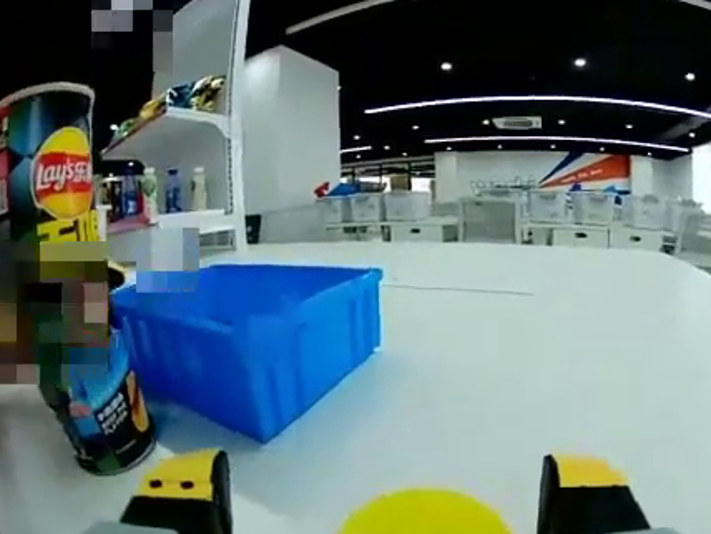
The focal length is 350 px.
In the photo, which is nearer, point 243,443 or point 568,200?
point 243,443

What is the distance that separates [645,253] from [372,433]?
101.1 cm

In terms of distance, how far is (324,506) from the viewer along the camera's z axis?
133 mm

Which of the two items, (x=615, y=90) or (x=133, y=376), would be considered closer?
(x=133, y=376)

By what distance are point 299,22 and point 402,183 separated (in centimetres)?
326.3

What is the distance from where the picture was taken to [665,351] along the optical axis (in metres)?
0.222

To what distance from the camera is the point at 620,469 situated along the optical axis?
0.117 m

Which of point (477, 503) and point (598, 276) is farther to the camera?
point (598, 276)

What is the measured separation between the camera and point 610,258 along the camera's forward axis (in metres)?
0.697

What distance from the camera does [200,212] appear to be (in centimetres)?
114.8

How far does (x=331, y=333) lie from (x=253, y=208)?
9.251 ft

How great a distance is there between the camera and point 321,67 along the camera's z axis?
3.290 meters

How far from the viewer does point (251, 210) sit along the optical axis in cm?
286.8

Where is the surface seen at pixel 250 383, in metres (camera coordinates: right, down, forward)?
(-0.056, 0.060, 0.169)

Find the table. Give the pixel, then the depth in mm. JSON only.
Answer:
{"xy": [637, 371], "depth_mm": 205}

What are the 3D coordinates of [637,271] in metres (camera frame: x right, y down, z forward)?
(0.568, 0.000, 0.541)

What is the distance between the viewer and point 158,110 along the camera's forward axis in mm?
996

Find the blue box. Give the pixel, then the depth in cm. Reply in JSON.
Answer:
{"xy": [254, 336], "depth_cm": 16.8}

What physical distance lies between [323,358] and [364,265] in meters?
0.530
